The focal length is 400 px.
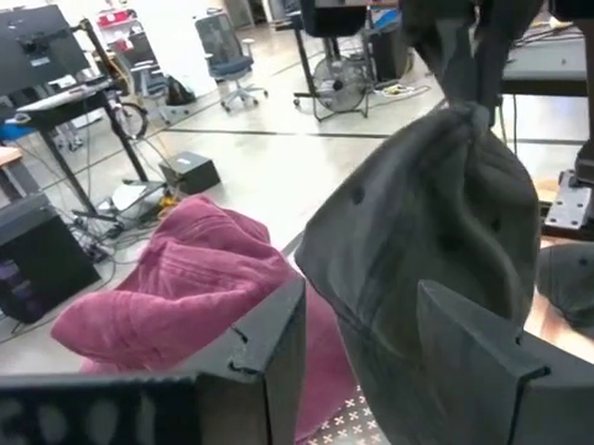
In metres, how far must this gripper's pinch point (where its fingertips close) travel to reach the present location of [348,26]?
0.192

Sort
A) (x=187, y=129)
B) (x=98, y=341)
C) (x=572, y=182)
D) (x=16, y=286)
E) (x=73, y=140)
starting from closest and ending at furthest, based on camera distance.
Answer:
(x=98, y=341) → (x=572, y=182) → (x=16, y=286) → (x=73, y=140) → (x=187, y=129)

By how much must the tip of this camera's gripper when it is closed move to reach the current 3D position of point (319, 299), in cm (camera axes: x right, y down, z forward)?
(-0.1, 4.0, 20.3)

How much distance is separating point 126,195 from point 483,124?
354.1 centimetres

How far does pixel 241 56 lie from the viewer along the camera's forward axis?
5.166 metres

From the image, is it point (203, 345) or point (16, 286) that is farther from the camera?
point (16, 286)

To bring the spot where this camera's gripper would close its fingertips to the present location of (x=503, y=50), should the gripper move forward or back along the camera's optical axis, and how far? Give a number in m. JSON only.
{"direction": "forward", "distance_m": 0.085}

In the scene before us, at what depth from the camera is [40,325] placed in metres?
2.393

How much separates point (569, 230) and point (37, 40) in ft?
11.245

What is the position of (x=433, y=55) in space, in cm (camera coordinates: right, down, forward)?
(7.5, -9.2, 21.5)

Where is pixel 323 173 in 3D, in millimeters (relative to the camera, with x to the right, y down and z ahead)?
(207, -368, 3034)

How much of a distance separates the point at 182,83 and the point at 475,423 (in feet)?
18.985

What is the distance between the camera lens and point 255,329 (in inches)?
2.95

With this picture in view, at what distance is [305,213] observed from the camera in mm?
2631

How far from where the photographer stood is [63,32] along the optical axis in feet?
9.932

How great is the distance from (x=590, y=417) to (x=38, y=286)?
2.917 metres

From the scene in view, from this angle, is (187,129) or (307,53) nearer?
(307,53)

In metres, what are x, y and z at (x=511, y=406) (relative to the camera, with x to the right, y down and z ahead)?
(0.033, 0.029, 0.059)

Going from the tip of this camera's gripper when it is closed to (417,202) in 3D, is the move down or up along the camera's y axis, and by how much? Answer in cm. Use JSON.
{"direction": "up", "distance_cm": 2.9}

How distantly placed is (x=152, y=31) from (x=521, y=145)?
172.81 inches

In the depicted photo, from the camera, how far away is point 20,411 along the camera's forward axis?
0.125 feet

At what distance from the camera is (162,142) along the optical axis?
464.8 centimetres

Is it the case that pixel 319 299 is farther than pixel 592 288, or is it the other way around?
pixel 592 288

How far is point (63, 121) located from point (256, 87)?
106.79 inches

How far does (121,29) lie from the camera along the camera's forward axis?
4.699 m

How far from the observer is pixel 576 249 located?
0.479 metres

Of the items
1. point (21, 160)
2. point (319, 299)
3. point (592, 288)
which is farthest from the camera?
point (21, 160)
